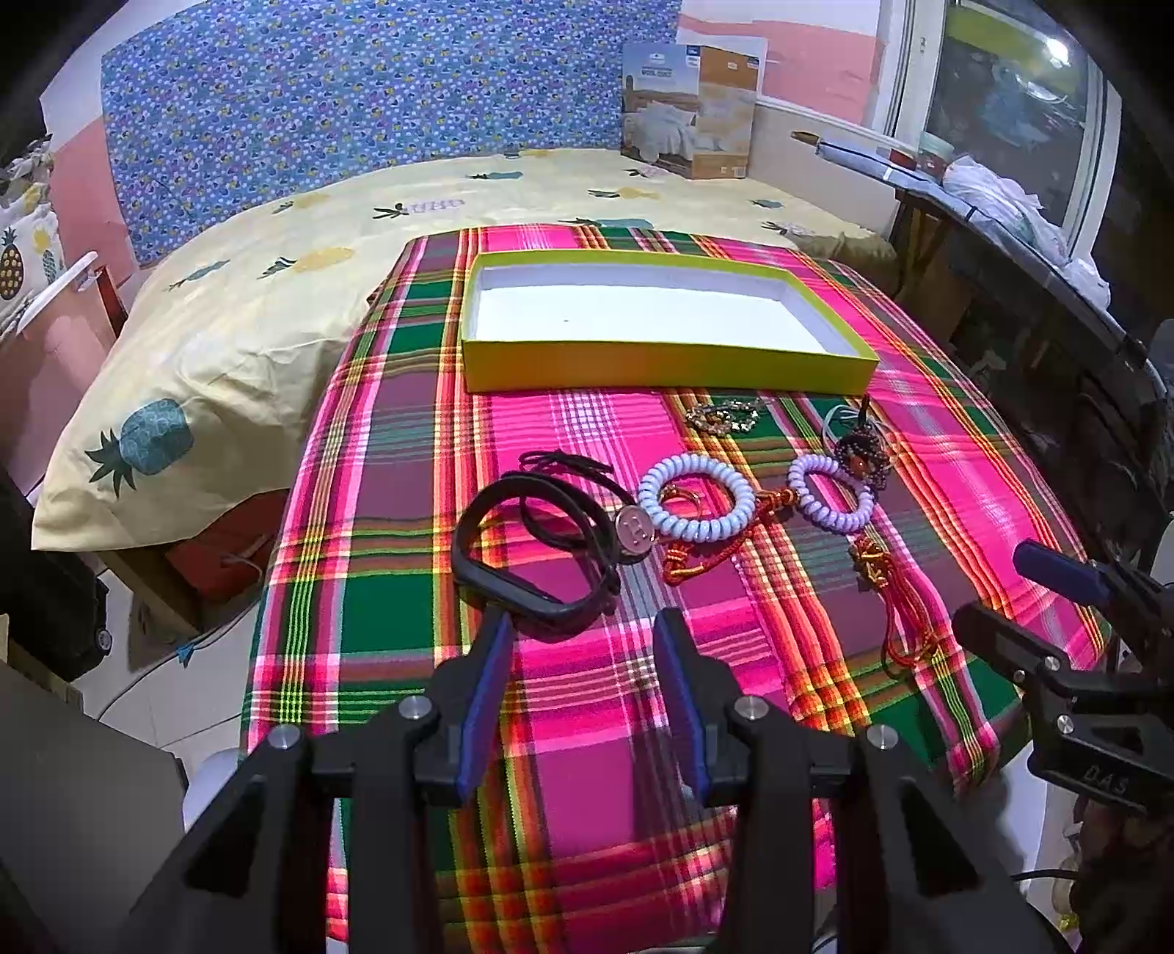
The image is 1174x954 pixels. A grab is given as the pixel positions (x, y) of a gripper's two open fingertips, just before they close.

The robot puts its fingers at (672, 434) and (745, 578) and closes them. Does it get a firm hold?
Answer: Yes

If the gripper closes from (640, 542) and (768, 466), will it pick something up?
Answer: No

